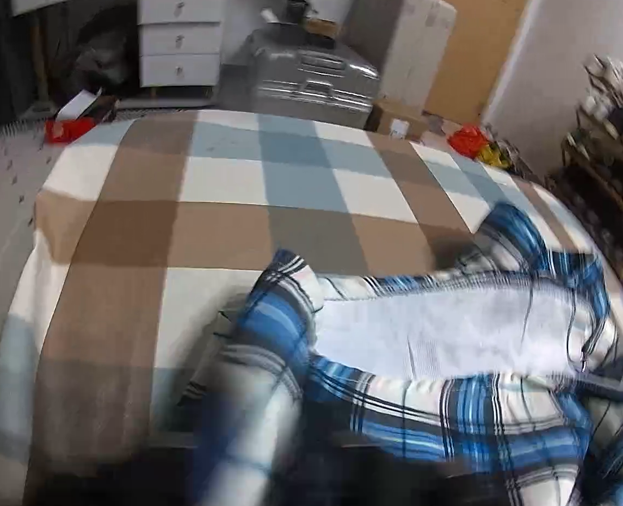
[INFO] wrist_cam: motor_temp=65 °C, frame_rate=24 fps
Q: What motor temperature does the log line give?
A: The log line gives a motor temperature of 65 °C.
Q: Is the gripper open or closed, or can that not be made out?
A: Can't be made out
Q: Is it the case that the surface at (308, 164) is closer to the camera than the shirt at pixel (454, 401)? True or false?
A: False
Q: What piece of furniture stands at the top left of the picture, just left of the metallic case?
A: It is a white set of drawers.
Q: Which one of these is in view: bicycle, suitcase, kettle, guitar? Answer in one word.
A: Suitcase
